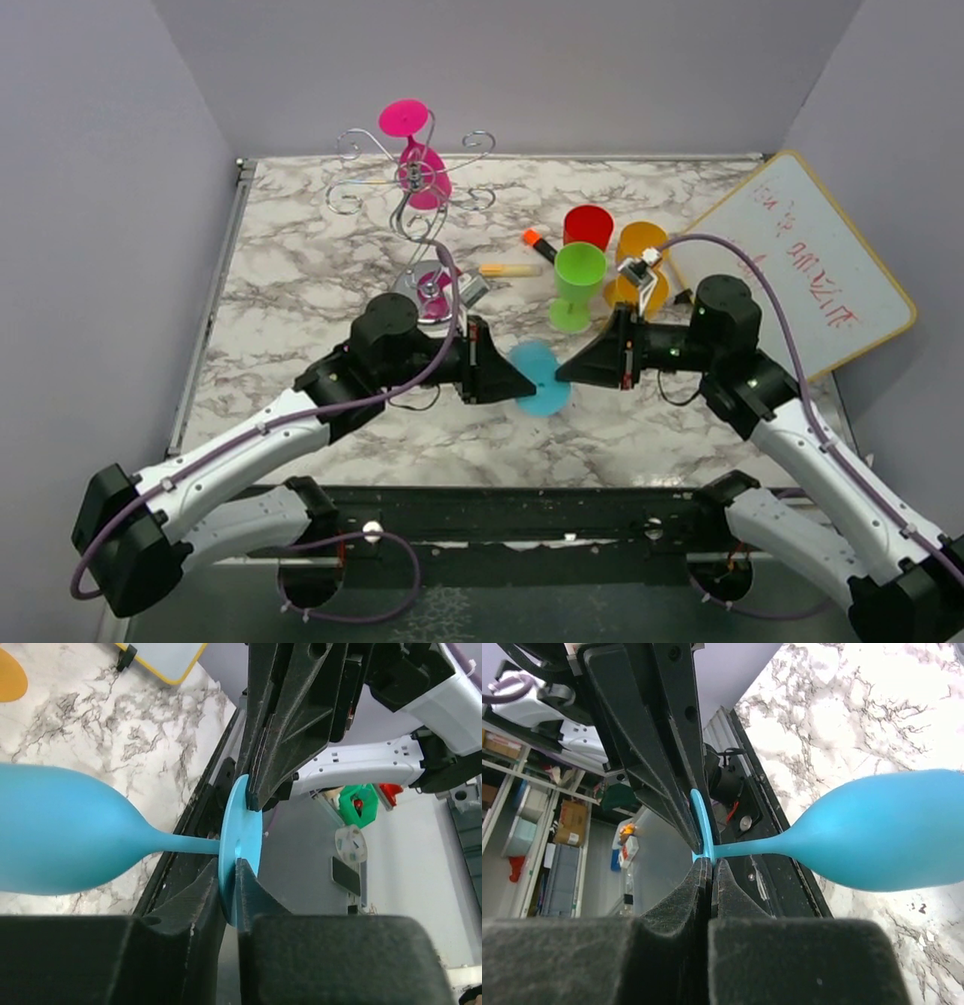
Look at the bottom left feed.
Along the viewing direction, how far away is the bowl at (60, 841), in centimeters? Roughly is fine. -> Its depth is about 14 centimeters.
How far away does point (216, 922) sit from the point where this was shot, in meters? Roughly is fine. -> It's about 0.10 meters away.
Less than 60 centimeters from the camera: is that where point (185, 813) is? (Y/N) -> Y
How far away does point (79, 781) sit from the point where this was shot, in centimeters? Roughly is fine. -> It's roughly 15 centimeters from the lens.
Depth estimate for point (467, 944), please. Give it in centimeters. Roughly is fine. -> Approximately 190 centimeters.
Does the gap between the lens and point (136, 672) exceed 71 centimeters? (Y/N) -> N
